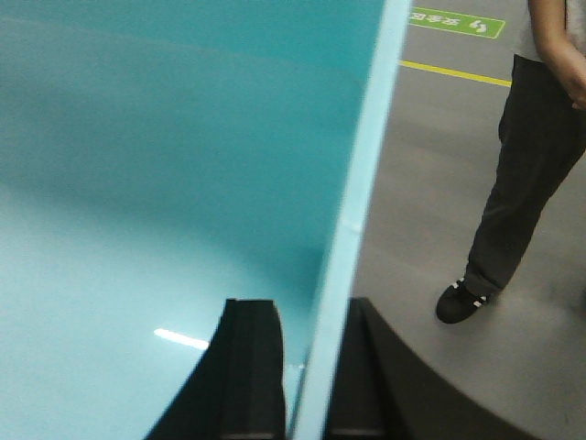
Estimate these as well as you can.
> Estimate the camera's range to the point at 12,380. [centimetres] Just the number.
19.8
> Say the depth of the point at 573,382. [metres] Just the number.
1.204
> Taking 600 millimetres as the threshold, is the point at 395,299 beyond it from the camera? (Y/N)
Y
